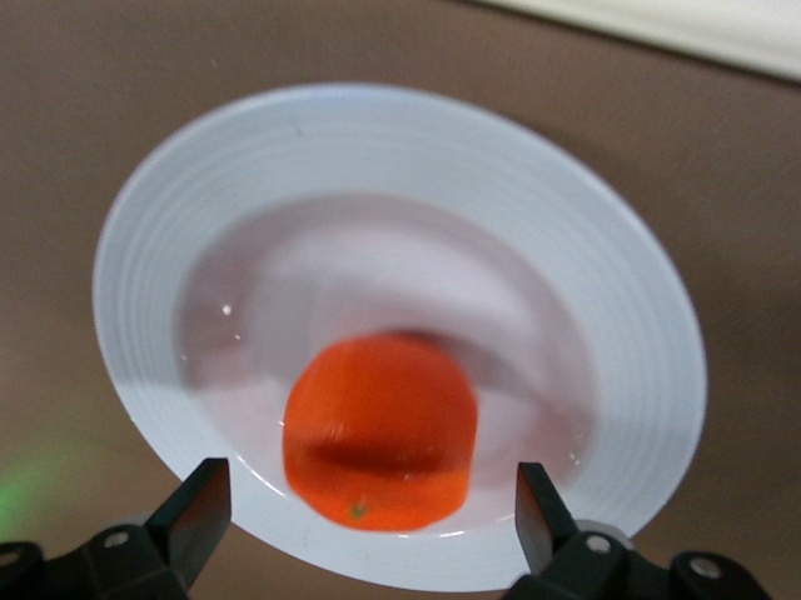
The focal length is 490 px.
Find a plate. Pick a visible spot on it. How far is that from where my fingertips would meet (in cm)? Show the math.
Where the fingertips would meet: at (373, 488), depth ≈ 16.4 cm
Plate: at (401, 188), depth ≈ 14.0 cm
Ahead = object depth - fingertip depth = 14.0 - 16.4 = -2.4 cm
Right of the fingertips ≈ 0.9 cm
Down from the fingertips ≈ -9.6 cm
Distance = √(ahead² + right² + down²) = √((-2.4)² + 0.9² + (-9.6)²) = 9.9 cm
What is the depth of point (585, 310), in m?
0.15
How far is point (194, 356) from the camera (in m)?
0.20
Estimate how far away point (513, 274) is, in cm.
15.4
